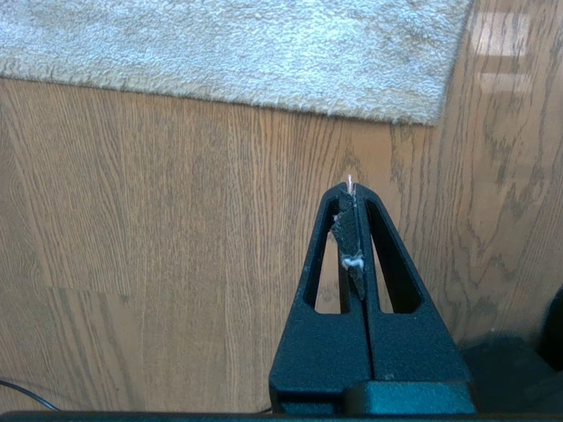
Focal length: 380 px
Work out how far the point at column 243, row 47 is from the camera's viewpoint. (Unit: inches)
15.5 in

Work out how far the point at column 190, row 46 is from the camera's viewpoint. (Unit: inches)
15.9 in

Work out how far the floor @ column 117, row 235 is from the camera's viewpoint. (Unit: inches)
20.5 in

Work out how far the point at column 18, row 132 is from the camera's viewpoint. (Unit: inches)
18.8 in

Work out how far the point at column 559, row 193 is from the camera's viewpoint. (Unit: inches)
16.8 in

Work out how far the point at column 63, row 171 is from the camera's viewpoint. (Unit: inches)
19.4 in

